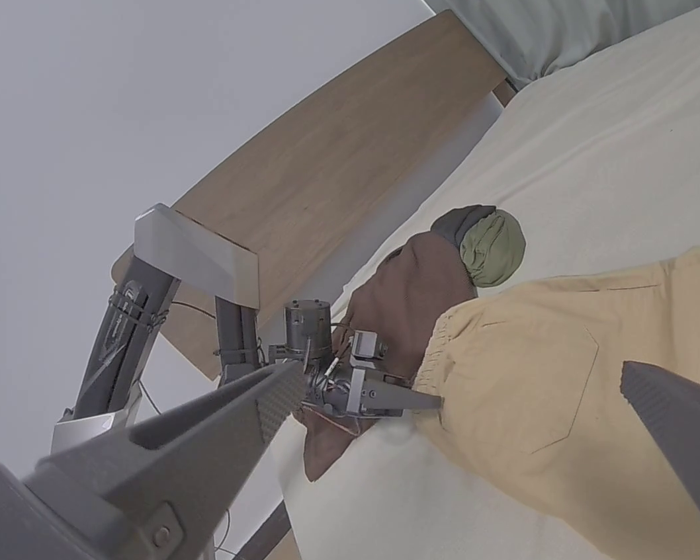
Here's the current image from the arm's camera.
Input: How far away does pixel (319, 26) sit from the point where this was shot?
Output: 101.4 centimeters
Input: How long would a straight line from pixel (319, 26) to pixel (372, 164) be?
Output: 55.0 centimeters
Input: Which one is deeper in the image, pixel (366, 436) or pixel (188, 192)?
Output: pixel (188, 192)
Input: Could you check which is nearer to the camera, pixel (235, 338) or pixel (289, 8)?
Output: pixel (235, 338)
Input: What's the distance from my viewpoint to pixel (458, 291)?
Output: 49.6 centimeters
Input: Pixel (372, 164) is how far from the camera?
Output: 103.2 centimeters
